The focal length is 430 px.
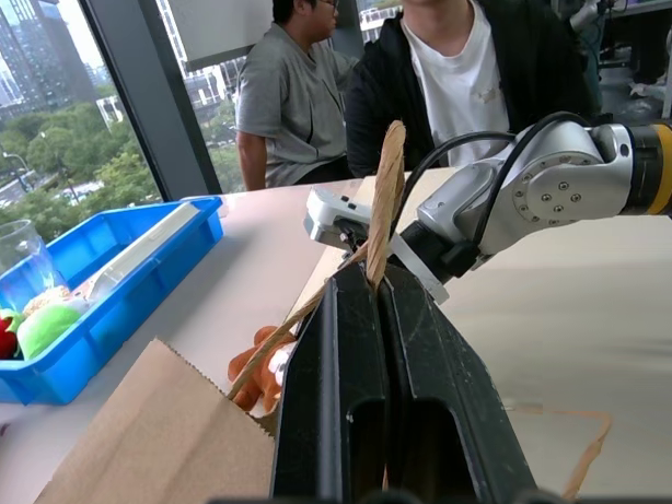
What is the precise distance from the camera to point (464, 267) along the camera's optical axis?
0.284m

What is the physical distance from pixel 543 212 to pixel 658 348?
0.128 metres

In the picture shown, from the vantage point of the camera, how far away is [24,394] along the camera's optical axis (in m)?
0.375

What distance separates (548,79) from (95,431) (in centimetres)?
93.9

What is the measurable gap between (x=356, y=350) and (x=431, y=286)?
0.225 m

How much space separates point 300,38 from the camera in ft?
4.218

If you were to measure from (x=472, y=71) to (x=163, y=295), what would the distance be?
0.711 metres

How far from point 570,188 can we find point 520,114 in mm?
688

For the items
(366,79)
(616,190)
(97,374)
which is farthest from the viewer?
(366,79)

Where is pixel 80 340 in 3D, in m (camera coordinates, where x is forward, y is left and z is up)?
(0.396, 0.239, -0.083)

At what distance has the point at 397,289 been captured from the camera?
7.8 centimetres

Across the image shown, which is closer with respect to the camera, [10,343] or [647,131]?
[647,131]

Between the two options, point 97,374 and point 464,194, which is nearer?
point 464,194

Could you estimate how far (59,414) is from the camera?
1.245 ft

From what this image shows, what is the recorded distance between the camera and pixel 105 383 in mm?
402

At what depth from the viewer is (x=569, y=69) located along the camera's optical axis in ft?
2.742

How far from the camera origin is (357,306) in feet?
0.237

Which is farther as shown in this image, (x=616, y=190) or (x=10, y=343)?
(x=10, y=343)

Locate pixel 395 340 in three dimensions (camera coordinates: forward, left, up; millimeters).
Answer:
(67, -9, -14)

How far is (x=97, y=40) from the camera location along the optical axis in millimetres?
1034

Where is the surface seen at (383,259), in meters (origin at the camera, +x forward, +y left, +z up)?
(0.084, -0.009, -0.002)

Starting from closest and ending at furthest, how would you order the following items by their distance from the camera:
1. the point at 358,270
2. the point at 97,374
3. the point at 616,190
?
the point at 358,270 → the point at 616,190 → the point at 97,374

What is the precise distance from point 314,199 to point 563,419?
0.207m
